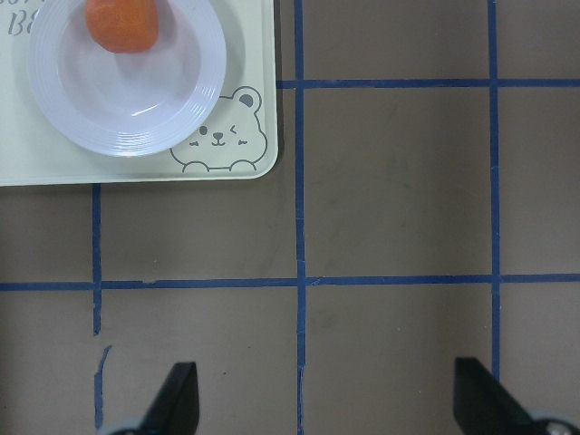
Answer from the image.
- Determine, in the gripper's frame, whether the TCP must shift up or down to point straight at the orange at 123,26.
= up
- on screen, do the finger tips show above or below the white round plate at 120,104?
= below
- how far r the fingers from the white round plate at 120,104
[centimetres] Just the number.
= 44.7
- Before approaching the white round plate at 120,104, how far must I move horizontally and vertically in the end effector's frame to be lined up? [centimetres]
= 21.7 left / 15.3 up
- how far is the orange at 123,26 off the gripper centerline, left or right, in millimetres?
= 187 left
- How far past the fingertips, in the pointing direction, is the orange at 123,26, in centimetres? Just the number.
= 30.1
